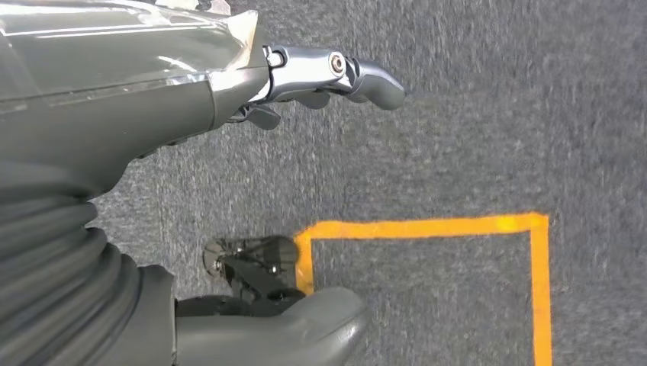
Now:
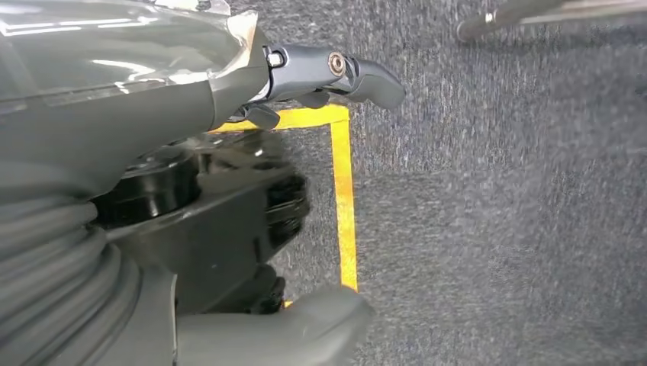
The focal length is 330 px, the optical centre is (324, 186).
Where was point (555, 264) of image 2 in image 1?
out of view
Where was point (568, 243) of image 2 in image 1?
out of view
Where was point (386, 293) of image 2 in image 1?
out of view
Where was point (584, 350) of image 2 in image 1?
out of view
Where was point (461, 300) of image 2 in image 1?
out of view
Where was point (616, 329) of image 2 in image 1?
out of view
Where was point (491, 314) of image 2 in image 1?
out of view
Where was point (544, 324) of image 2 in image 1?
out of view
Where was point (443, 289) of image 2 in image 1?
out of view
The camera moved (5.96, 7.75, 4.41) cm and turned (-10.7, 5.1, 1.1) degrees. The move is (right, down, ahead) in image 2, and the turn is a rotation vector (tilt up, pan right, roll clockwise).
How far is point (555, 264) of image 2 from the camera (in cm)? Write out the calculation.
In image 1: out of view, so can't triangulate
Depth ≈ 92.4 cm
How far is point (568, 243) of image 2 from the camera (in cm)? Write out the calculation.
In image 1: out of view, so can't triangulate
Depth ≈ 90.7 cm
